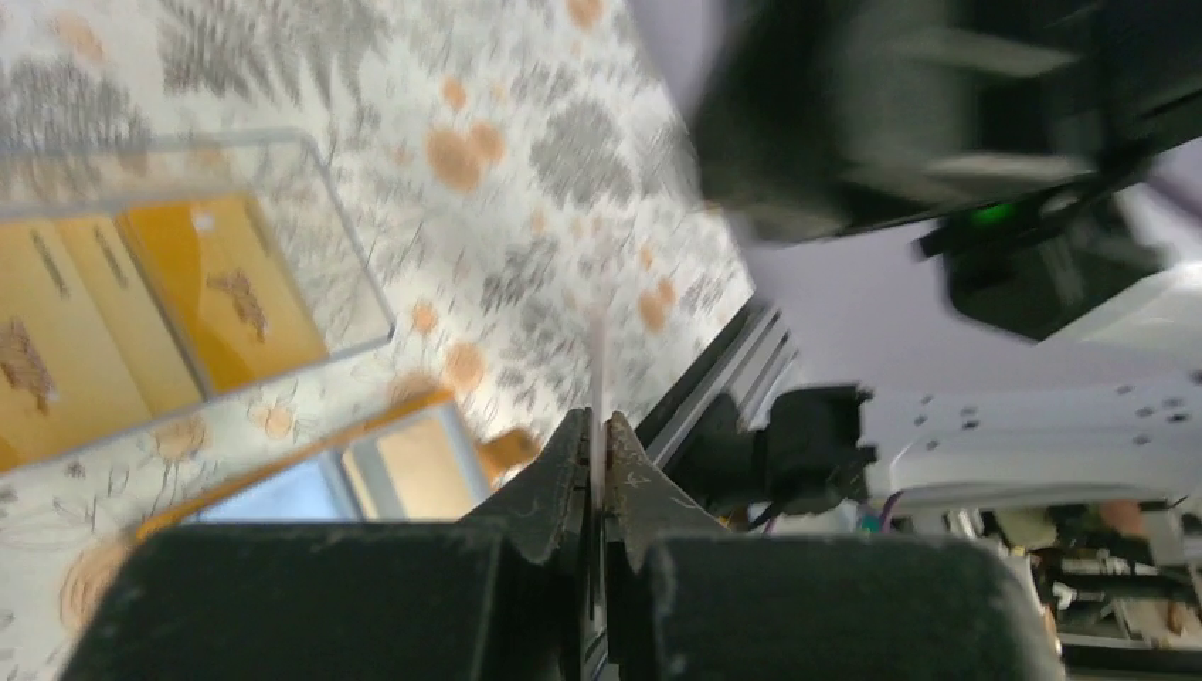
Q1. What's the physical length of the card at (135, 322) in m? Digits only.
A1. 0.082

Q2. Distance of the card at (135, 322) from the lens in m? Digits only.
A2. 0.234

